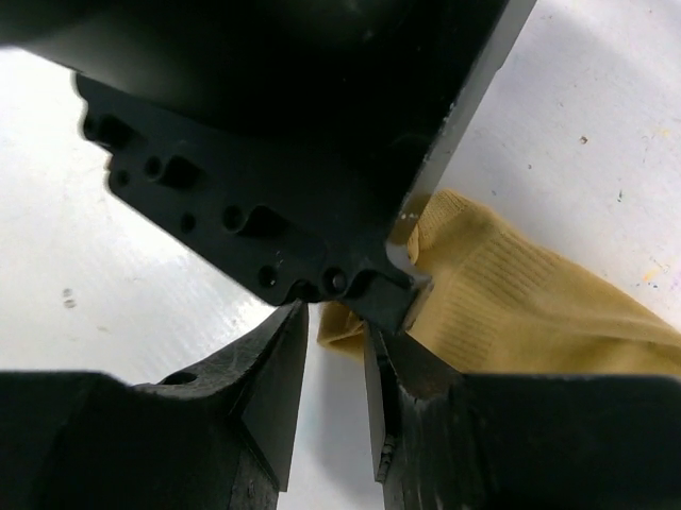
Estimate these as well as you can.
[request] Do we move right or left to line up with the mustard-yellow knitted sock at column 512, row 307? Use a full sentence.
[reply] With the gripper as reference, the mustard-yellow knitted sock at column 512, row 307 sits to the right.
